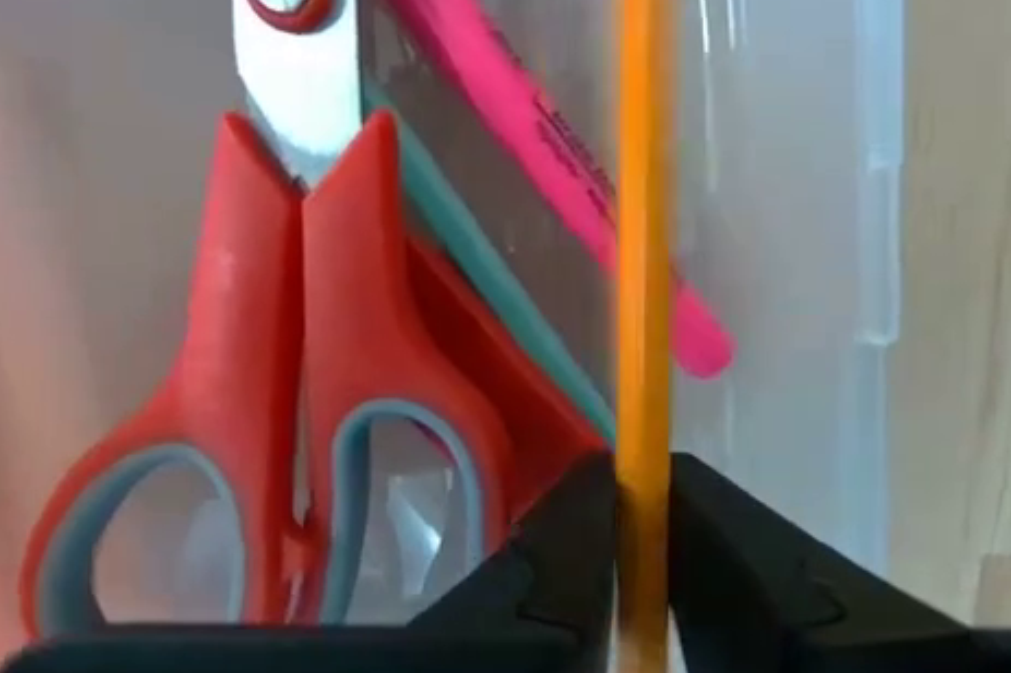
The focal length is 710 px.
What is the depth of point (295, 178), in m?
0.096
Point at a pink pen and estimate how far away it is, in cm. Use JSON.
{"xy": [442, 18], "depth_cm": 10.0}
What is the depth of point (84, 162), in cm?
10.5
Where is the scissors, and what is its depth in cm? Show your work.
Pixel: (330, 300)
Endpoints: (190, 300), (598, 448)
Apparent size = sqrt((598 - 190)**2 + (448 - 300)**2) = 434 px
Physical size ~ 6.0 cm
Distance = focal length * physical size / apparent size = 710 * 6.0 / 434 = 9.8 cm
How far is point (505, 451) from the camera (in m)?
0.095
